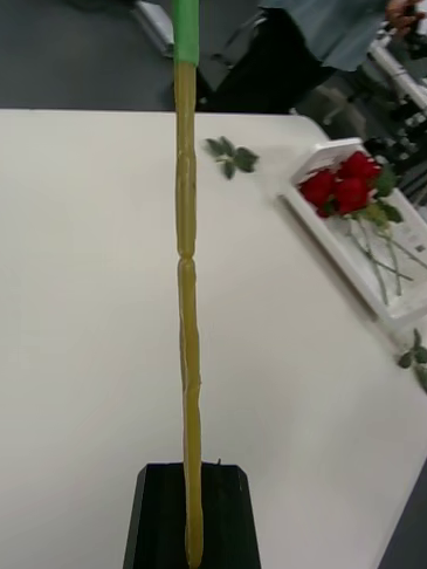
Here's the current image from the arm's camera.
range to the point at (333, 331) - 77.8 centimetres
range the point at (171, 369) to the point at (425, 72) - 312.8 centimetres
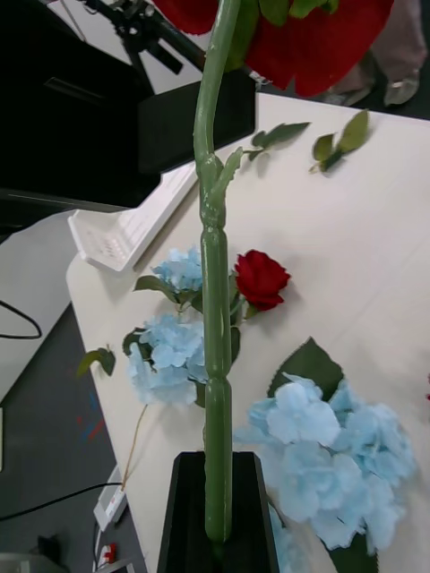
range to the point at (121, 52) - 210.5 centimetres
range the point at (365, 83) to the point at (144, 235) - 146.1 centimetres
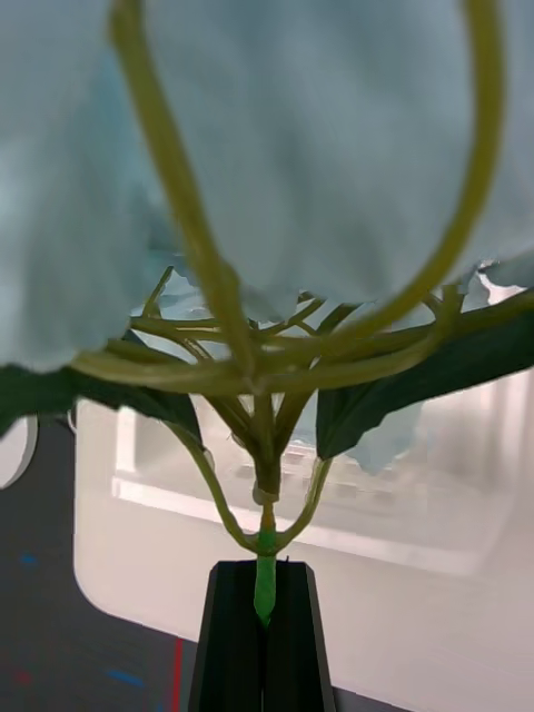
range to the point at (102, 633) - 141.9 centimetres
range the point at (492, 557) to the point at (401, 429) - 12.9 centimetres
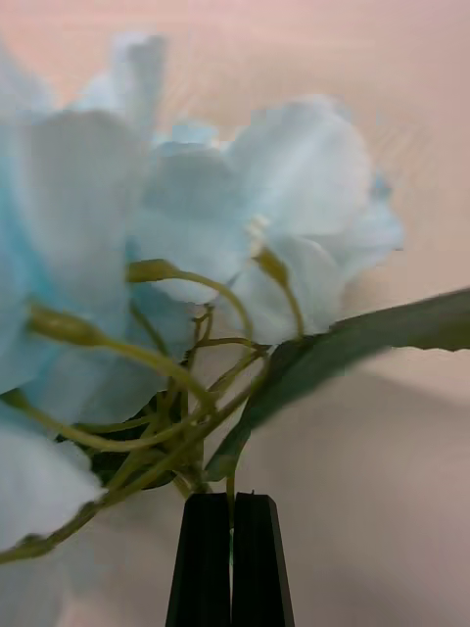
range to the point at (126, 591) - 14.7 centimetres
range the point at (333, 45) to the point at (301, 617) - 21.4 centimetres
